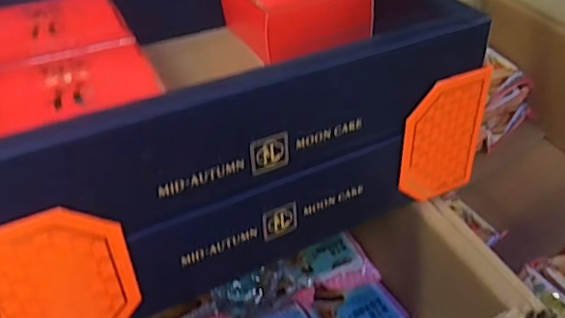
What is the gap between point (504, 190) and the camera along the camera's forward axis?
27.64 inches

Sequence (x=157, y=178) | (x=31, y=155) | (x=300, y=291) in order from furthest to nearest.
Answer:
(x=300, y=291) → (x=157, y=178) → (x=31, y=155)

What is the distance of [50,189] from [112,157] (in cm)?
3.5

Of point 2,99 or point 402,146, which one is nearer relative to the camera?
point 2,99

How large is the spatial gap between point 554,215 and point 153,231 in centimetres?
52.5

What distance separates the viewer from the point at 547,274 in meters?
0.562

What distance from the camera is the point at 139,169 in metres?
0.333

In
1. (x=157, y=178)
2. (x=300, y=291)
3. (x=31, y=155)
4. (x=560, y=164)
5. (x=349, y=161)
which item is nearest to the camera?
(x=31, y=155)

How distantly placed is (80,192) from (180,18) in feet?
0.863

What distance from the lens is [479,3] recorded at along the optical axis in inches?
27.16

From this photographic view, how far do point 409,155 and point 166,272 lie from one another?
199 millimetres

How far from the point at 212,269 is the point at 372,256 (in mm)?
246

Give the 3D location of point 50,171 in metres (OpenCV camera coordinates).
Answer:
(-0.121, 0.006, 0.307)

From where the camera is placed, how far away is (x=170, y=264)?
15.08 inches

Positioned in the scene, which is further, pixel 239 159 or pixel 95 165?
pixel 239 159

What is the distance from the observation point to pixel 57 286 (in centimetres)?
34.7

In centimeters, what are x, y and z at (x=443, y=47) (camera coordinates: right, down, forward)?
(11.5, -7.9, 37.5)

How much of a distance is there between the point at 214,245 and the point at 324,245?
0.257 m

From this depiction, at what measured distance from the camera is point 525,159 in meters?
0.705

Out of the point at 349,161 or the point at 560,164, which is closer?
the point at 349,161

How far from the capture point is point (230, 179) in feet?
1.189

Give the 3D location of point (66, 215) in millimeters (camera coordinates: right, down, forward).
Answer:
(-117, 30, 321)

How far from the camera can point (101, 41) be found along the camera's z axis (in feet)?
1.368
